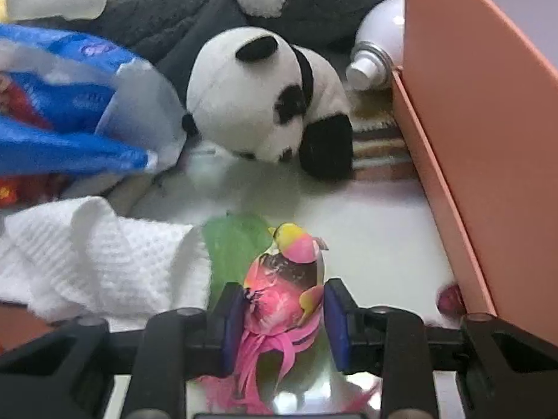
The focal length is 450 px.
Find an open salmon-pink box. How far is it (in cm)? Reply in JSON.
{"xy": [544, 149], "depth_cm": 10.9}
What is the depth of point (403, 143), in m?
0.256
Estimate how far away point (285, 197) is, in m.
0.239
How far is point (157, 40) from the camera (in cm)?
24.3
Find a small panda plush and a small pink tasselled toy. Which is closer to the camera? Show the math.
Small panda plush: at (266, 108), depth ≈ 19.0 cm
Small pink tasselled toy: at (283, 294), depth ≈ 13.8 cm
Compare the depths: 13.8 < 19.0
Answer: small pink tasselled toy
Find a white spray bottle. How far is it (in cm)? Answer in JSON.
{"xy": [376, 52], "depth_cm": 25.3}
